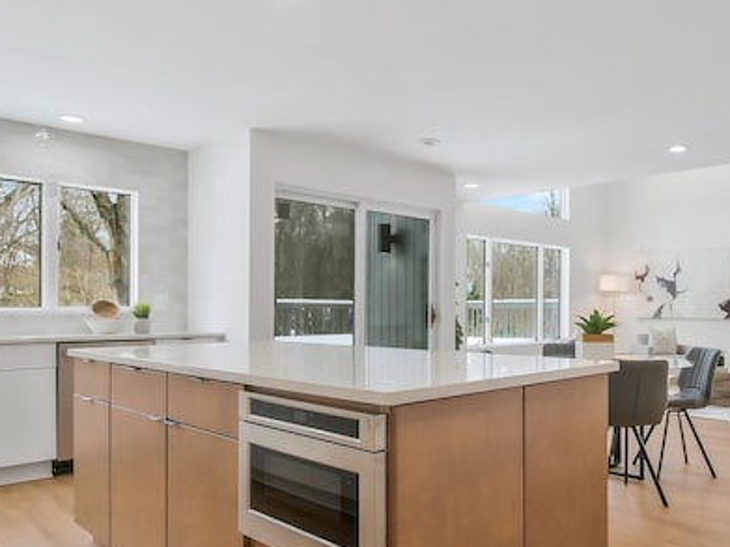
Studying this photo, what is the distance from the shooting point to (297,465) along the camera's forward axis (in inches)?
67.6

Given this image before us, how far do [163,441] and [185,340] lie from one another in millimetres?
2648

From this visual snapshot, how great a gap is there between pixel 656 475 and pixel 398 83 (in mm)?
2762

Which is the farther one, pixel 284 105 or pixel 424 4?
pixel 284 105

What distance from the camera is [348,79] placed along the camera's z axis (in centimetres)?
366

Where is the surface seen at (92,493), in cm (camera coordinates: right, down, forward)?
(-119, 98, 296)

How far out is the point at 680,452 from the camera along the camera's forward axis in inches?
178

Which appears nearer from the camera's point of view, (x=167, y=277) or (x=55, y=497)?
(x=55, y=497)

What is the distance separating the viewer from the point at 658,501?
3.35m

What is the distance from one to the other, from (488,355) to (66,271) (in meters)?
3.72

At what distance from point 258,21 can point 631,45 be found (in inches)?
68.9

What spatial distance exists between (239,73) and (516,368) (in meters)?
2.48

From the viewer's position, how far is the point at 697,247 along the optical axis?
9.06 m

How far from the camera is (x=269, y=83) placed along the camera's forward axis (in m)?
3.77

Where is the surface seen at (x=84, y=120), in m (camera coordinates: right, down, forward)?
(-1.85, -1.02, 4.68)

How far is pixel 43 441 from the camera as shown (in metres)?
4.31

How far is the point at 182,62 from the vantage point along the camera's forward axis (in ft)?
11.6

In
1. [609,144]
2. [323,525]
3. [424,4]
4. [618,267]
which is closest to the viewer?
[323,525]

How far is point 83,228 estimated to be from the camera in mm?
5118

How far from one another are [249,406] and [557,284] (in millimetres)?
8446

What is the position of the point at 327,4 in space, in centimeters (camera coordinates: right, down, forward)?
(-14, -112, 279)

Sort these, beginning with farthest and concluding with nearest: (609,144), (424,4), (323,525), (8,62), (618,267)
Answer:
(618,267), (609,144), (8,62), (424,4), (323,525)

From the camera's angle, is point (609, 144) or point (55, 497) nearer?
point (55, 497)
